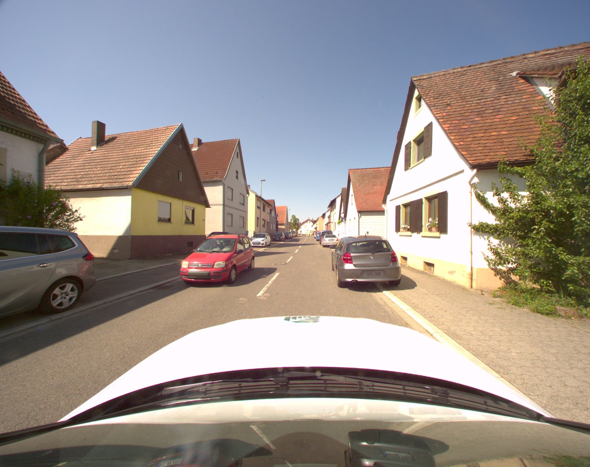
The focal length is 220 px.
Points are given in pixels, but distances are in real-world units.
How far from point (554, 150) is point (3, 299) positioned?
1046cm

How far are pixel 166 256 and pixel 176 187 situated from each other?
179 inches

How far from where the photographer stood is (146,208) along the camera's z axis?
39.0 ft

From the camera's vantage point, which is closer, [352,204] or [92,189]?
[92,189]

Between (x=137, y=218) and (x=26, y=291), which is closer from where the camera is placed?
(x=26, y=291)

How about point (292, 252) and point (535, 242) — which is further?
point (292, 252)

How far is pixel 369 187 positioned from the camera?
2062cm

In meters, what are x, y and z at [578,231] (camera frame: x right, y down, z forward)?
(5.60, -0.01, 4.43)

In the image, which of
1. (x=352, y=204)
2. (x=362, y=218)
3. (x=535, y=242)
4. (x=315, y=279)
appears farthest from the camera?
(x=352, y=204)

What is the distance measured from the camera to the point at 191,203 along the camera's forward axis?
16.1 meters

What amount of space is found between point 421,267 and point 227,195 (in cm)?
1948

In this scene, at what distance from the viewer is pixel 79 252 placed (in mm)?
4700

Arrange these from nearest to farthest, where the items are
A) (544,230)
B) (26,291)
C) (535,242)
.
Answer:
(26,291)
(535,242)
(544,230)

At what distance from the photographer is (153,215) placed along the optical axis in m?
12.4

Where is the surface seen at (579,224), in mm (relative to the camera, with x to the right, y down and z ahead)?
(5021, -132, 3953)

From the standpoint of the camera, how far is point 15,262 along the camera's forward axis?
12.0 feet

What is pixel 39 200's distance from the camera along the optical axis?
6355 millimetres

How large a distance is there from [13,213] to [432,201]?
13.8m

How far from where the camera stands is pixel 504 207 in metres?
5.24

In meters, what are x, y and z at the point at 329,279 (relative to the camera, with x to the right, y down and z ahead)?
(1.00, 1.54, 7.24)

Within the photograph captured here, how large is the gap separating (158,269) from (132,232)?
3.49 m

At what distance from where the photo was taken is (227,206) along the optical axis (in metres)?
22.5

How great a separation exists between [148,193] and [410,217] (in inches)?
520
